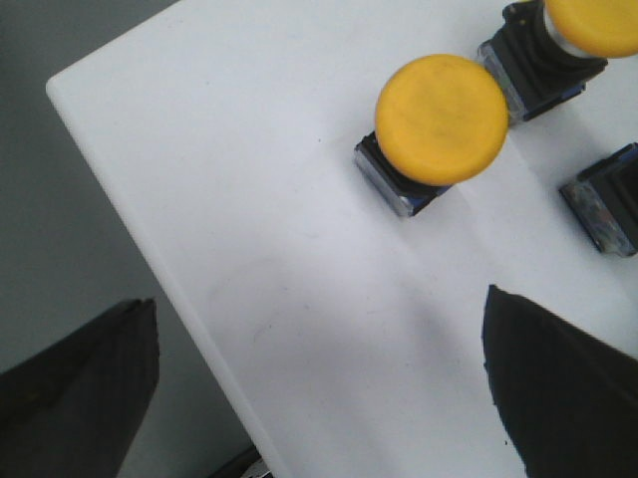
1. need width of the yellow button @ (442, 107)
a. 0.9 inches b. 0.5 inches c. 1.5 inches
c
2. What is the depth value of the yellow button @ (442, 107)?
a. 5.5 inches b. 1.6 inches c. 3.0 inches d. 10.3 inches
a
